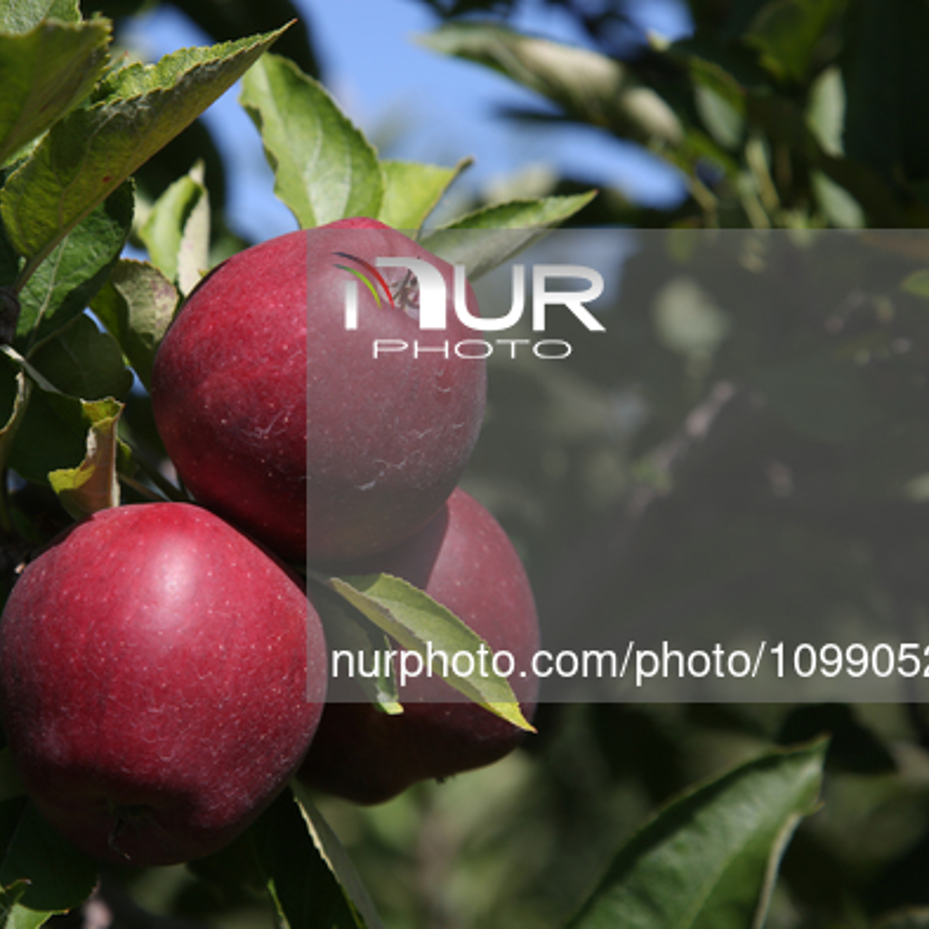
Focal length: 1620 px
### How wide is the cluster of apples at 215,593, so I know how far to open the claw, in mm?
I'd estimate 107 millimeters.

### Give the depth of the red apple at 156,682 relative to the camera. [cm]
Roughly 35.7 centimeters.

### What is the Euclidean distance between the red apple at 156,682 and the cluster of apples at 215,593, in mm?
Roughly 24 millimeters in a straight line.

